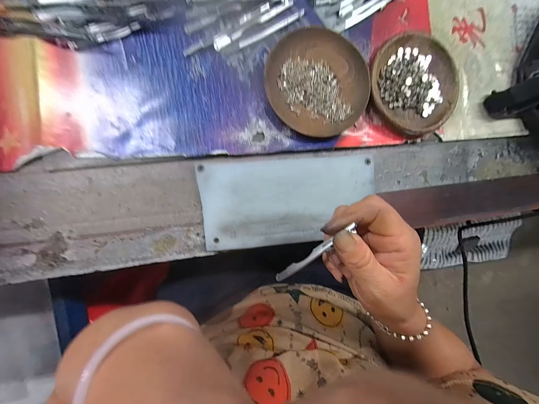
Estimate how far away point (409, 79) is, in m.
0.262
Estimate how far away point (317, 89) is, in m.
0.249
